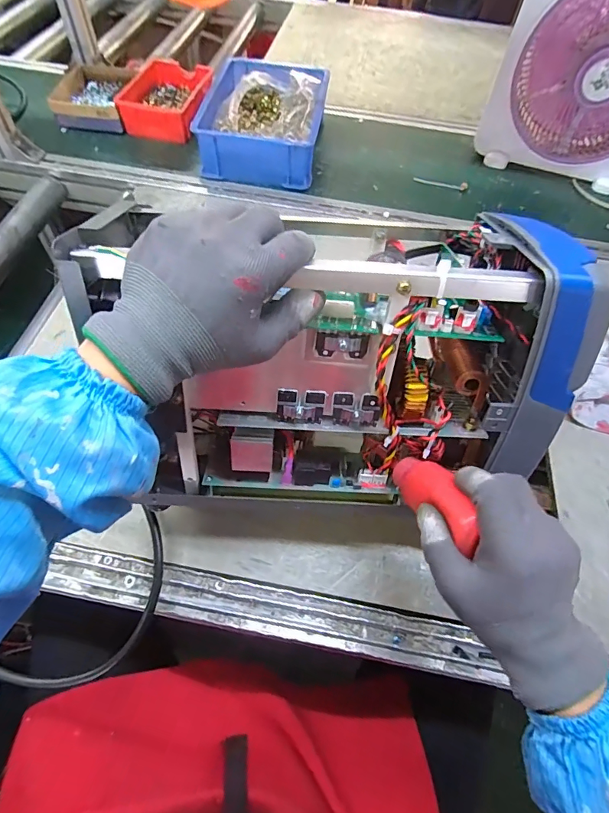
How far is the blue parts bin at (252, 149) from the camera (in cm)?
80.8
